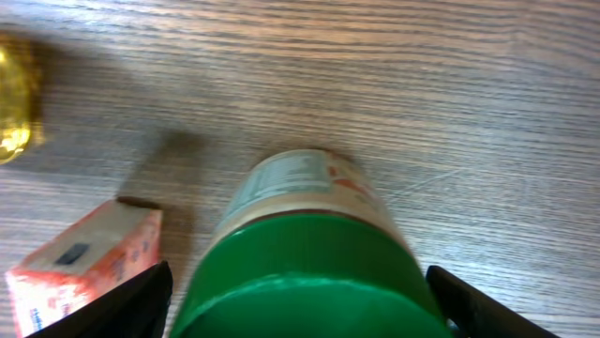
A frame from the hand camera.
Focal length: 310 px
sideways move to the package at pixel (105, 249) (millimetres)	68 to the left
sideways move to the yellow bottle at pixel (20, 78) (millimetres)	111 to the left
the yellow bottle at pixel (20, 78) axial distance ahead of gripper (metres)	0.05
